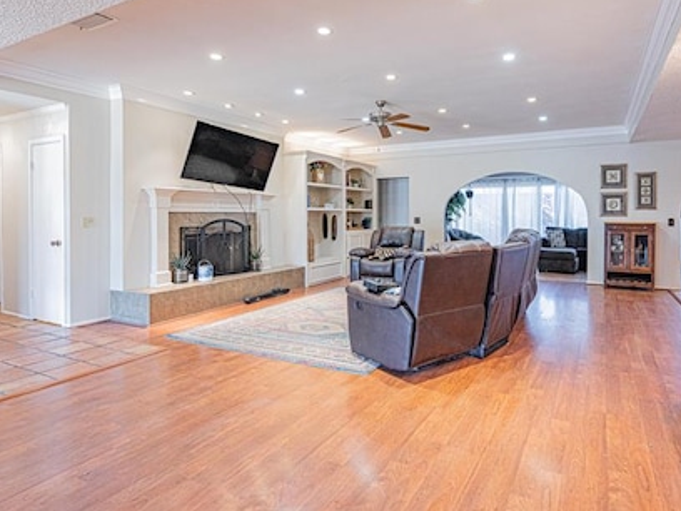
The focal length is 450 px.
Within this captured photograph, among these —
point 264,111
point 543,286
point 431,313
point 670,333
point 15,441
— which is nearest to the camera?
point 15,441

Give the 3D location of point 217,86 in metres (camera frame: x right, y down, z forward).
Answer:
(-1.39, -1.97, 5.17)

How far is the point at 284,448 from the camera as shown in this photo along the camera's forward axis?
8.17 feet

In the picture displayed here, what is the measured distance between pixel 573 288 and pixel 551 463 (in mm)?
5825

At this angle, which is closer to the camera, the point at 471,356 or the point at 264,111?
the point at 471,356

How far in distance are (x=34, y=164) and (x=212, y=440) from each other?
4.50 meters

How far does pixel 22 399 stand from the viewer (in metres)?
3.29

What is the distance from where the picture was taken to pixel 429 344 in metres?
3.43

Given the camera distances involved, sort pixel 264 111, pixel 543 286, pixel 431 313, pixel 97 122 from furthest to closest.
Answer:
pixel 543 286 > pixel 264 111 > pixel 97 122 > pixel 431 313

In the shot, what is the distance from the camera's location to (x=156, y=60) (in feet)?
14.2

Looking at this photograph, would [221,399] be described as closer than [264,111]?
Yes

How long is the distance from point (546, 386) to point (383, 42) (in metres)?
3.00

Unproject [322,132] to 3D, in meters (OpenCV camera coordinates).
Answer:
(-0.28, -2.23, 7.94)

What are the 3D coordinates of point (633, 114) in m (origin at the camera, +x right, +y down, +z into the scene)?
(4.00, -1.92, 5.53)

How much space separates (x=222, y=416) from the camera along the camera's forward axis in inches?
114

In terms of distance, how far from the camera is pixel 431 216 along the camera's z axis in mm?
8880

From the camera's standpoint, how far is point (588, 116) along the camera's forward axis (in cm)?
612

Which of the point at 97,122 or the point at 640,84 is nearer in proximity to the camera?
the point at 640,84

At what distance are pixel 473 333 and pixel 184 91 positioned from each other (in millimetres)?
4317

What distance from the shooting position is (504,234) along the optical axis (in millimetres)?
11208

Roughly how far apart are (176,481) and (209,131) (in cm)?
474

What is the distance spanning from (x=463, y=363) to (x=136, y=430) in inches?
92.4

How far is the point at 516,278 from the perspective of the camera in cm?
406
